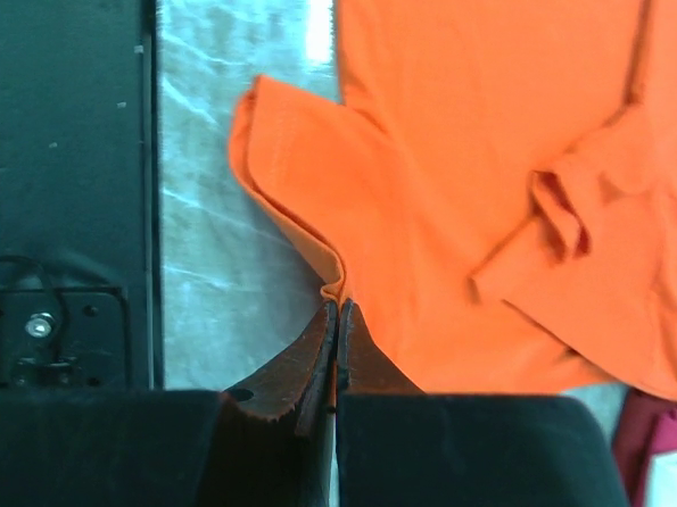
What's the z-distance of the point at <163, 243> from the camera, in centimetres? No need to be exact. Approximately 24 centimetres.
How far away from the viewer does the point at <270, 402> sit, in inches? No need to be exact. Roughly 3 inches.
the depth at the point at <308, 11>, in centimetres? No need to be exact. Somewhere near 23 centimetres.
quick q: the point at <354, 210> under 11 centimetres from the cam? no
